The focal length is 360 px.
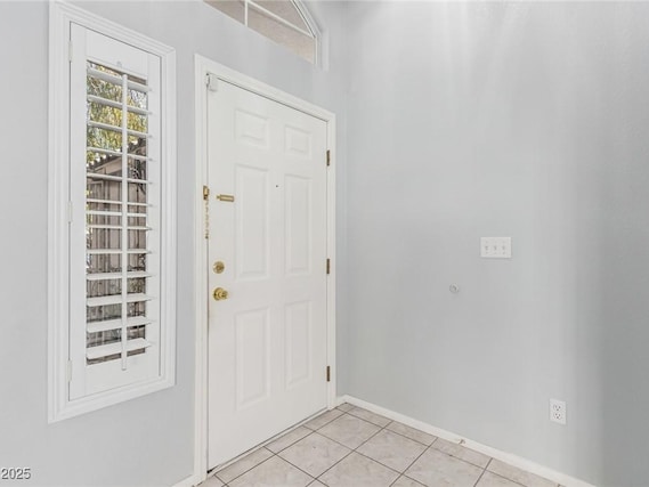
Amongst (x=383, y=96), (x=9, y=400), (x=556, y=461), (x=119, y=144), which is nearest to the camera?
(x=9, y=400)

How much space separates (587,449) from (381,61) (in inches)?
96.5

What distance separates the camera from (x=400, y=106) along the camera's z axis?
231 centimetres

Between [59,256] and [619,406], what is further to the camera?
[619,406]

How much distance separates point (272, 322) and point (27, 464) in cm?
116

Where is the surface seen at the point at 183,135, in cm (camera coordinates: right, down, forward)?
(-65, -50, 168)

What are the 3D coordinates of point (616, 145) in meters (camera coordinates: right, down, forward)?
(1.29, -0.43, 1.57)

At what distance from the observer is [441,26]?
212 centimetres

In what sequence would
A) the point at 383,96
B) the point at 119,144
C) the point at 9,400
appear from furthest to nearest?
1. the point at 383,96
2. the point at 119,144
3. the point at 9,400

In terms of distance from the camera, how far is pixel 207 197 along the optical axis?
1.79 metres

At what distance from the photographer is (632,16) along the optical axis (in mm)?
1532

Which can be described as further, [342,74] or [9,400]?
[342,74]

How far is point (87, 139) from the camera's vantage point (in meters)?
1.39

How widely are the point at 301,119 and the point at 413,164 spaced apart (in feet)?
2.49

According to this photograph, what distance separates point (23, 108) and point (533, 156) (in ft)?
7.04

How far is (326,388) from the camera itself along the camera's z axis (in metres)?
2.48

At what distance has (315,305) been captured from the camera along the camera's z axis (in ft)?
7.91

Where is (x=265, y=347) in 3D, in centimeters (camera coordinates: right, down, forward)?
(-34, 60, 209)

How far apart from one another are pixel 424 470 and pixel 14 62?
2.43m

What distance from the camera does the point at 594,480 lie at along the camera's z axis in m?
1.64

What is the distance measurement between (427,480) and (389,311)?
0.95 meters

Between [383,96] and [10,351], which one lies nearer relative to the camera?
[10,351]

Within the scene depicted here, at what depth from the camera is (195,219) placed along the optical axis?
68.5 inches
